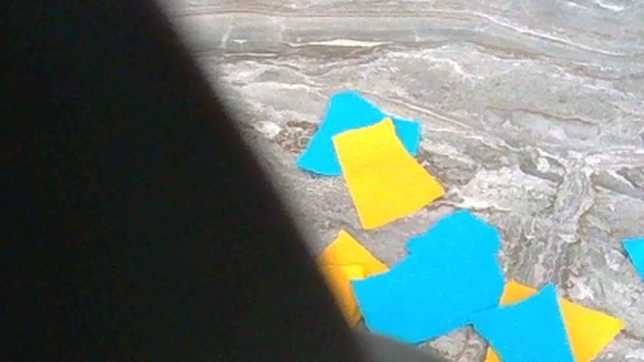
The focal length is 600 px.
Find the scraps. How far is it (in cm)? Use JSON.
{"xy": [456, 273], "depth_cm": 31.4}
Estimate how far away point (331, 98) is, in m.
0.385
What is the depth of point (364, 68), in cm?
40.4
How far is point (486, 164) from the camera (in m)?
0.353
